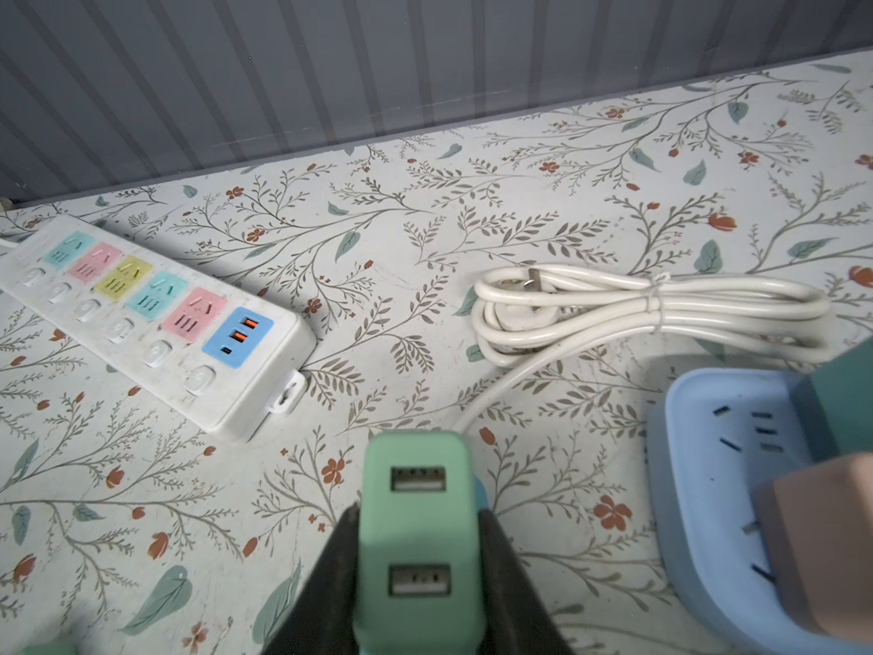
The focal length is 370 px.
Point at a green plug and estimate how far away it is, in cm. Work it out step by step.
Pixel: (419, 574)
Edge pixels: (359, 543), (479, 543)
Span in pixels = 479 - 359 = 120 px
Actual span ≈ 2.5 cm
Distance from the camera = focal length · actual span / span in pixels = 370 · 2.5 / 120 = 7.7 cm
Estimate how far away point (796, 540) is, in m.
0.115
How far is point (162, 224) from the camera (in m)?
0.357
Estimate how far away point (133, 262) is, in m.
0.280
